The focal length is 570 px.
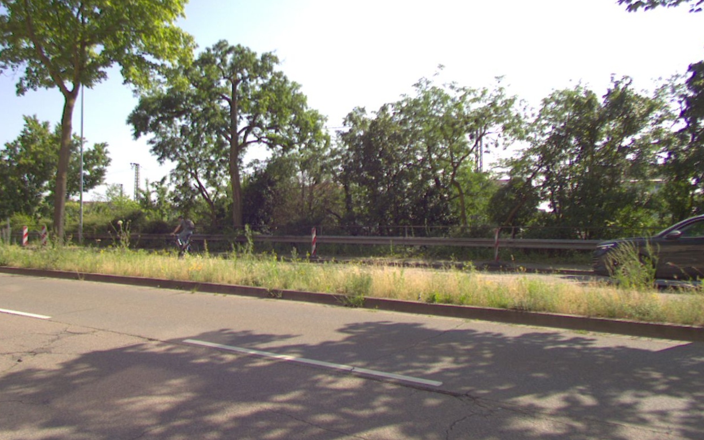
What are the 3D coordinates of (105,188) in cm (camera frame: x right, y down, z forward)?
(-1639, -205, 3629)

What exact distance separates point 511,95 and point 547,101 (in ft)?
12.8

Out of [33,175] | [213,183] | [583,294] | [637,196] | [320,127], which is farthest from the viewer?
[33,175]

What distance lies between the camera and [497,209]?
953 inches

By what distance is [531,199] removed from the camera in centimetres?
2224

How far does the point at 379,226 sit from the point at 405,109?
17.1 feet

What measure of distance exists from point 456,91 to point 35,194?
3331 centimetres

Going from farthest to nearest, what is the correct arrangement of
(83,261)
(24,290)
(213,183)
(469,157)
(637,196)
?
(213,183), (469,157), (637,196), (83,261), (24,290)

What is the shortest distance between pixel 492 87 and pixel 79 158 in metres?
27.7

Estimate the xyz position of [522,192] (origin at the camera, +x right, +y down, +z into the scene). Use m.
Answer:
(6.74, -1.10, 24.23)

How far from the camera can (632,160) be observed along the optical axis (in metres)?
21.0

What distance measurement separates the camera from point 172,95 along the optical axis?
27081 mm

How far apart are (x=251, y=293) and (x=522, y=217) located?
16.4 metres

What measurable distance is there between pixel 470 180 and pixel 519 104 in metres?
3.71

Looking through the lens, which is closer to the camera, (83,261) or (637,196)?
(83,261)

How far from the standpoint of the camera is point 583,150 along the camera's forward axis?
2360 cm

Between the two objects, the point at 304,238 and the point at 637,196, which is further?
the point at 304,238

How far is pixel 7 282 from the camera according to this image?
11967 millimetres

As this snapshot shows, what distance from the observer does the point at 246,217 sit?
29.2 metres

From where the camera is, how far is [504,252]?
70.9 ft

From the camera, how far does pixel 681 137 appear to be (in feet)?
80.2

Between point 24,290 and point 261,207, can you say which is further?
point 261,207

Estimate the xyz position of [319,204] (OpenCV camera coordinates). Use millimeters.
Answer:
(-1748, -776, 30158)
